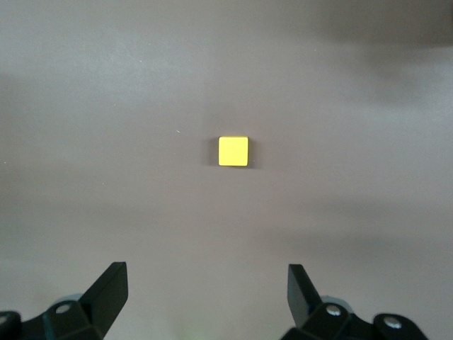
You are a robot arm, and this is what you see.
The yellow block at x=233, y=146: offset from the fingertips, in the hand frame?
right by 24 millimetres; up by 65 millimetres; forward by 317 millimetres
